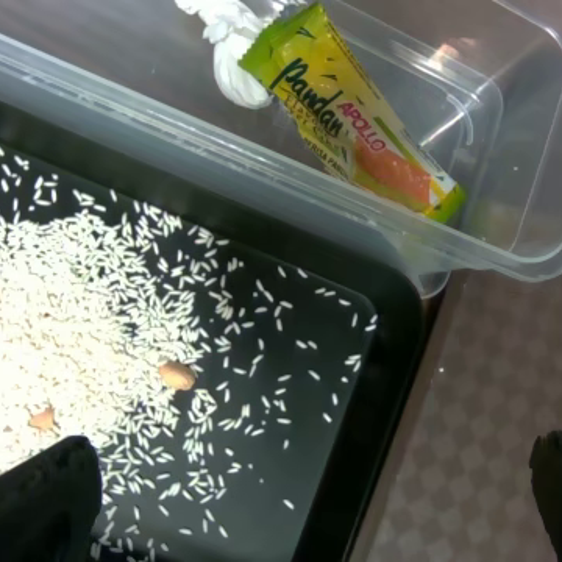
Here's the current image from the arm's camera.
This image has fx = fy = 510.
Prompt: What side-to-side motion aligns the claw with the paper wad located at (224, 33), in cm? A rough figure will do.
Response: 4 cm left

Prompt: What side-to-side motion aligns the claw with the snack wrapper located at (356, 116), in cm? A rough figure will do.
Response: 2 cm right

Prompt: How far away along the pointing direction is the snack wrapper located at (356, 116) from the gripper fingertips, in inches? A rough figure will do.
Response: About 8 in

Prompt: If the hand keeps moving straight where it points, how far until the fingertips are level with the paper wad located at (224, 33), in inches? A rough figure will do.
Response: About 8 in

